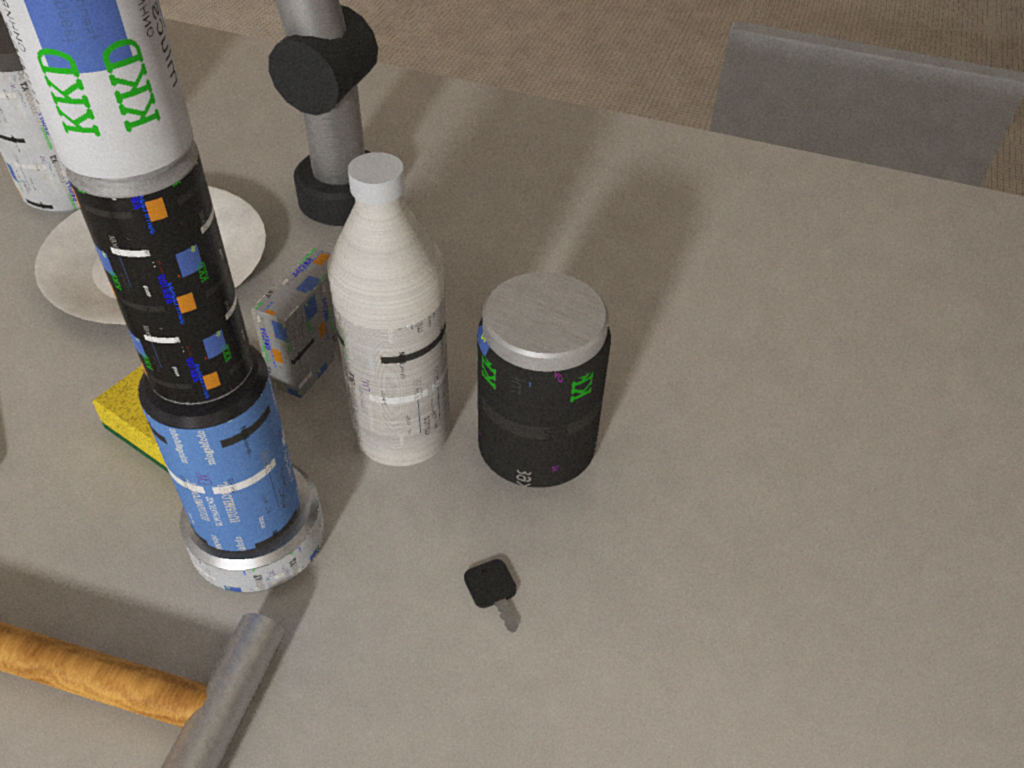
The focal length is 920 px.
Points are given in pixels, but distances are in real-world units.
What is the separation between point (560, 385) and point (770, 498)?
0.184 m

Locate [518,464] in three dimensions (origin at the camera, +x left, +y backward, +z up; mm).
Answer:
(-4, -604, -53)

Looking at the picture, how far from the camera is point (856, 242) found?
0.817 metres

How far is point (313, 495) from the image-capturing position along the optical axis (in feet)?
1.894

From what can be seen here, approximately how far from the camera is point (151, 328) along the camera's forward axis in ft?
1.378

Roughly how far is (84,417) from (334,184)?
0.287 meters

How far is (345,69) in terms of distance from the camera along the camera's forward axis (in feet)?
2.349

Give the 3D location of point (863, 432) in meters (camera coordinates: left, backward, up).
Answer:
(-0.256, -0.667, -0.035)

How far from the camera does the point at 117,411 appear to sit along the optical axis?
0.627 m

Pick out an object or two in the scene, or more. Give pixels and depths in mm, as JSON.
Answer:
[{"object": "bottle", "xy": [390, 319], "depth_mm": 534}, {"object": "jar", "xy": [541, 377], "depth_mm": 543}]

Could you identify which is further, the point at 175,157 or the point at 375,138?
the point at 375,138

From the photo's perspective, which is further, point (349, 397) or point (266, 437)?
point (349, 397)

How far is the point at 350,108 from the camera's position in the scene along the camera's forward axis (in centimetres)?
75.6

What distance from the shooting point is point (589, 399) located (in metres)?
0.571

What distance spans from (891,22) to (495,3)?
1184 mm

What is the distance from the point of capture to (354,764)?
1.635ft

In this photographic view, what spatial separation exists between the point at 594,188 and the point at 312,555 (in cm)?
45.8

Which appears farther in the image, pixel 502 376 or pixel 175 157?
pixel 502 376
